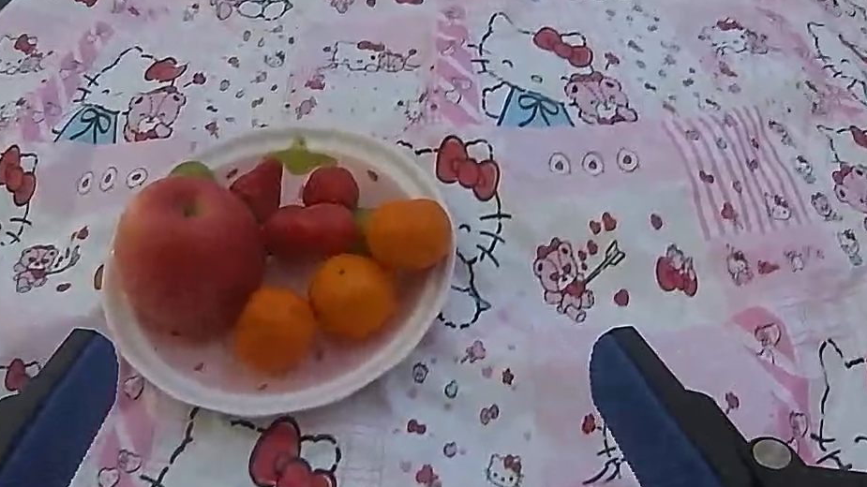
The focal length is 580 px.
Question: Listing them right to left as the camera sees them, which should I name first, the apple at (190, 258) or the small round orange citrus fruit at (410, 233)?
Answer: the small round orange citrus fruit

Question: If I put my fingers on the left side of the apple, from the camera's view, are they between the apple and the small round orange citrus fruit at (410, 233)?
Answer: no

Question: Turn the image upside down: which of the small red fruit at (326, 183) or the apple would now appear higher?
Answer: the apple

